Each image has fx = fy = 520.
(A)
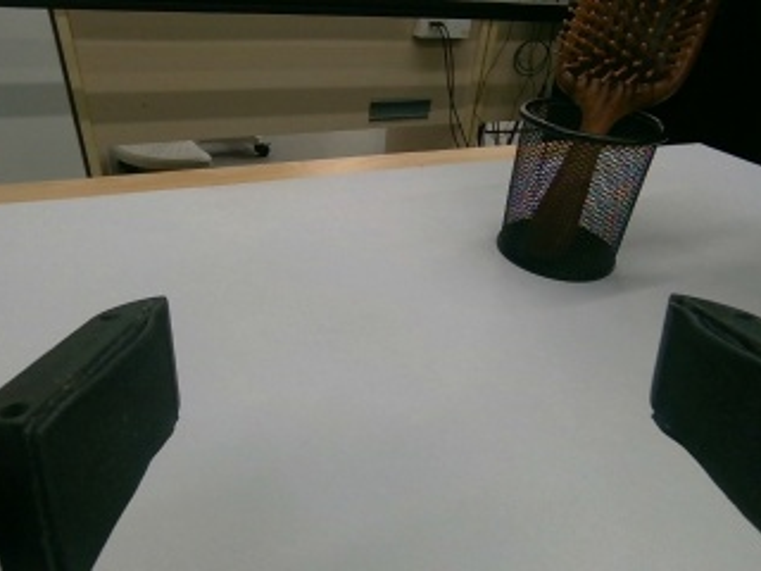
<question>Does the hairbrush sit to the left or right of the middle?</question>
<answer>right</answer>
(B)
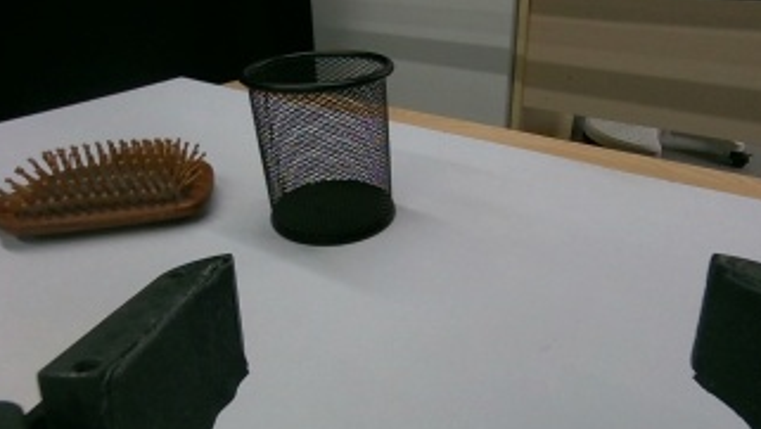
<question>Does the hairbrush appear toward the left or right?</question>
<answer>left</answer>
